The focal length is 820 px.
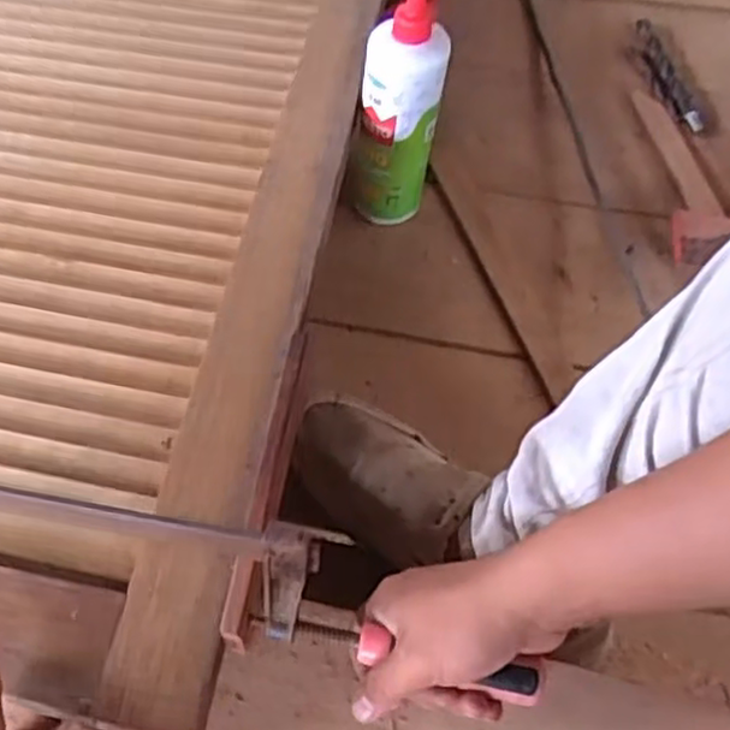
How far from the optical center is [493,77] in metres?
0.967

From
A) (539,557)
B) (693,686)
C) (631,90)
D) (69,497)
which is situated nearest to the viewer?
(539,557)

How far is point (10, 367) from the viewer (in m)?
0.550

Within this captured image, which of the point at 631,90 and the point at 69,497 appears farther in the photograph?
the point at 631,90

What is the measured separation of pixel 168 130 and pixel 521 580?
0.491 metres

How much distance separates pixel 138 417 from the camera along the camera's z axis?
0.540 metres

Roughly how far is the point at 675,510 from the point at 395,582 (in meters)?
0.161

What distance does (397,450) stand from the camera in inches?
24.27

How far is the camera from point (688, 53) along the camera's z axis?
985 mm

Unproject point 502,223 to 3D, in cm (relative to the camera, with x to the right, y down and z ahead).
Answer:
(12.8, -13.7, 84.6)

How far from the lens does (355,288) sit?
30.82 inches

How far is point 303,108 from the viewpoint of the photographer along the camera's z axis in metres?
0.721

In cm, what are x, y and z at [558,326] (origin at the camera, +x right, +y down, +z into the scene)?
(16.7, -3.2, 77.3)

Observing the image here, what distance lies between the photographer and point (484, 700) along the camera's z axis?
1.499ft

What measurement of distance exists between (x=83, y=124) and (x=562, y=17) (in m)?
0.602

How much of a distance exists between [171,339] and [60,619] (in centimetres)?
21.5

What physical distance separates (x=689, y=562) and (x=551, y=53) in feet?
2.439

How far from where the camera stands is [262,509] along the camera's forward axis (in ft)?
1.541

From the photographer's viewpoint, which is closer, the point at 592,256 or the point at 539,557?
the point at 539,557

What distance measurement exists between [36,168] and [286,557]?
0.443 m

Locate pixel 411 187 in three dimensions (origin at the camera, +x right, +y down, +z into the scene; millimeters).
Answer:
(38, -166, 804)

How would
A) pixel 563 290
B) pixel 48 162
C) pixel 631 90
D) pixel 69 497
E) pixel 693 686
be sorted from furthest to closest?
pixel 631 90 > pixel 563 290 > pixel 48 162 > pixel 693 686 > pixel 69 497
